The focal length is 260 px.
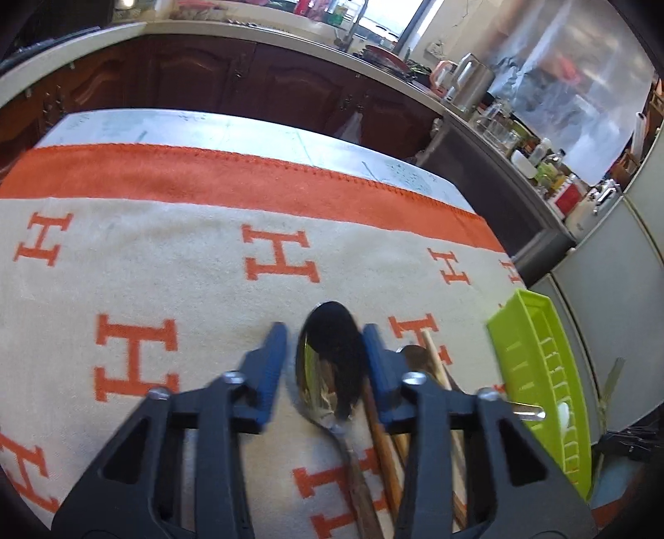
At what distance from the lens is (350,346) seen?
4.53 inches

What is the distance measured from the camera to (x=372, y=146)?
0.893m

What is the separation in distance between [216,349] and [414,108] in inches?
38.97

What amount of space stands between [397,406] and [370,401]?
5.7cm

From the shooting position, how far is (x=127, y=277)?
10.6 cm

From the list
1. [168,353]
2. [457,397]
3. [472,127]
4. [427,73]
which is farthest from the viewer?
[427,73]

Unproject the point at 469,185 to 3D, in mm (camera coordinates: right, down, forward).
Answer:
(486, -253, 742)

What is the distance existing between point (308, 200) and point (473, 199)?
742 mm

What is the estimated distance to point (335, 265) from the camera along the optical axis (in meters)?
0.174

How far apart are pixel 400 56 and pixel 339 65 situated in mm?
817

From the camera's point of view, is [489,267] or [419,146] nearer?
[489,267]

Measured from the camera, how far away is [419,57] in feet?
3.346

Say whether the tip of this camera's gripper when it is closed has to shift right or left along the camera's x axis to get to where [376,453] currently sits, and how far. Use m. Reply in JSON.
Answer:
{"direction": "right", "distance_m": 0.027}

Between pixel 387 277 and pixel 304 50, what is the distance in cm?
72.1

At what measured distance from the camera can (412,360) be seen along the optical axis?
13.5 centimetres

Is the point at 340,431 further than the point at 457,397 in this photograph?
Yes

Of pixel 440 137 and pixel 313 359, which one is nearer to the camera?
pixel 313 359

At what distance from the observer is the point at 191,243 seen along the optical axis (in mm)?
137

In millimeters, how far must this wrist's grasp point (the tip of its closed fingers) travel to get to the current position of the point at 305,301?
22

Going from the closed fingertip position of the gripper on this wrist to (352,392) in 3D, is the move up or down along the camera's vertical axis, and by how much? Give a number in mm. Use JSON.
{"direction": "down", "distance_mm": 25}

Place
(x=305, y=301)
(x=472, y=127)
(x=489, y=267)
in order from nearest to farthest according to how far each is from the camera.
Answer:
(x=305, y=301) < (x=489, y=267) < (x=472, y=127)

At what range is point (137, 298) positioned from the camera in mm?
103

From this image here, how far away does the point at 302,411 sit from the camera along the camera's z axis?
0.106 m

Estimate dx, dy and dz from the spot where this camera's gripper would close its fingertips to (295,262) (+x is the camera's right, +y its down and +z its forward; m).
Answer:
(-0.019, -0.033, 0.030)

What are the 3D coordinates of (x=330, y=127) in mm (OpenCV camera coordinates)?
(18, -456, 791)

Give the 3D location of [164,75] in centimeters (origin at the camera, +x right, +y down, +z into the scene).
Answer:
(-45.8, -52.6, 47.1)

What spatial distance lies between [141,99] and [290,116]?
1.617 feet
